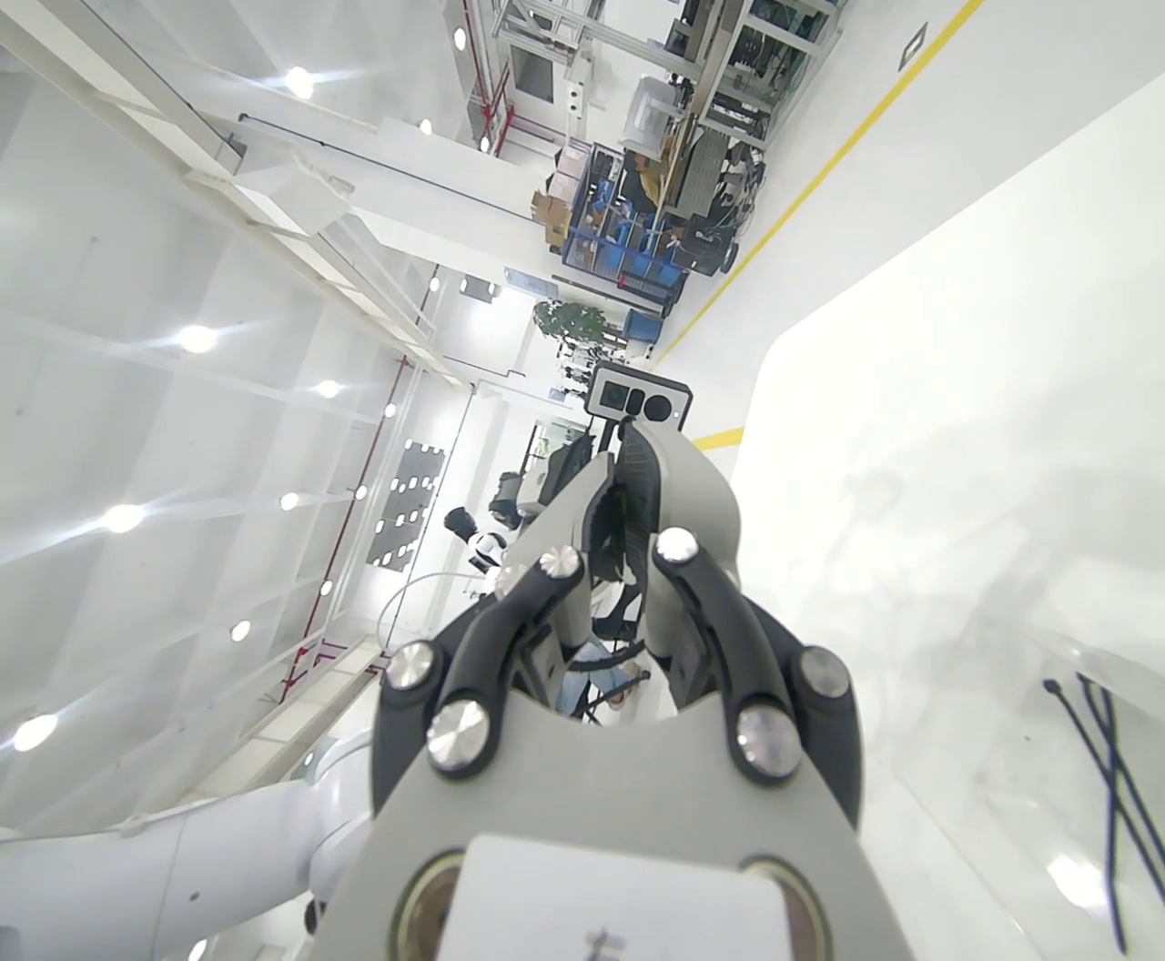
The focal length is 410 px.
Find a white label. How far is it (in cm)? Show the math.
Pixel: (528, 899)
Edge pixels: (454, 898), (782, 898)
Size in the image = 782 - 454 = 328 px
Physical size ≈ 3.6 cm
Distance = focal length * physical size / size in the image = 410 * 3.6 / 328 = 4.5 cm
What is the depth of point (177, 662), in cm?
407.1
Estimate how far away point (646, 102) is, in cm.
342.0
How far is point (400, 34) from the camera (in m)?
4.735
